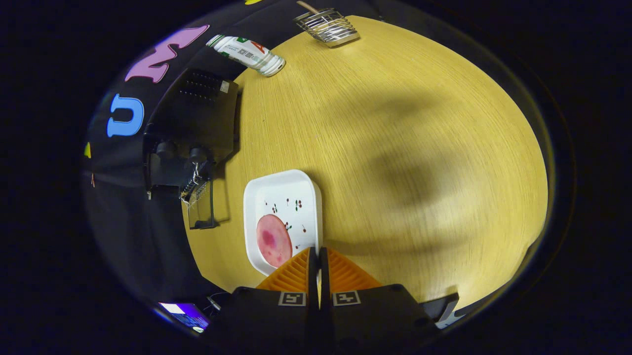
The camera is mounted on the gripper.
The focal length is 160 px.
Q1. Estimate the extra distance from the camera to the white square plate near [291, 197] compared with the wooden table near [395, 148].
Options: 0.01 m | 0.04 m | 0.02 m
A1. 0.04 m

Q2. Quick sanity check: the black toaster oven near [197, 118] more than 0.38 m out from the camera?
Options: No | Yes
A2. No

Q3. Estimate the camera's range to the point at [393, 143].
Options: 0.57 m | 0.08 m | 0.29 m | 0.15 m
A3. 0.15 m

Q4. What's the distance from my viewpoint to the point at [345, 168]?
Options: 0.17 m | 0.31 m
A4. 0.17 m

